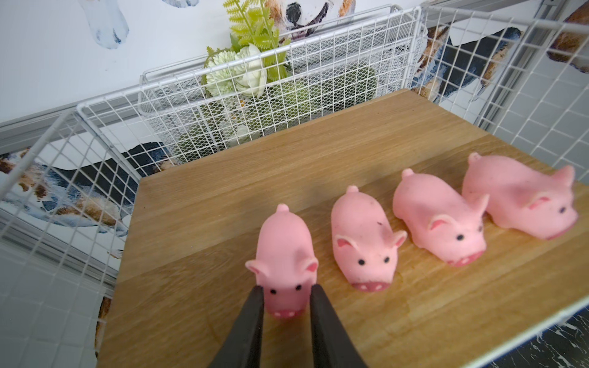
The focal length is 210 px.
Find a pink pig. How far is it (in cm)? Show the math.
Location: (530, 203)
Endpoints: (516, 228), (525, 165)
Size in the image = sqrt((525 - 516)^2 + (228 - 165)^2) = 64 px
Actual size ≈ 3.1 cm
Distance = focal length * actual size / size in the image = 210 * 3.1 / 64 = 10.2 cm
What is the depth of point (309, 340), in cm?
9.5
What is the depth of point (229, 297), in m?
0.112
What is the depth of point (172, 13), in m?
0.291
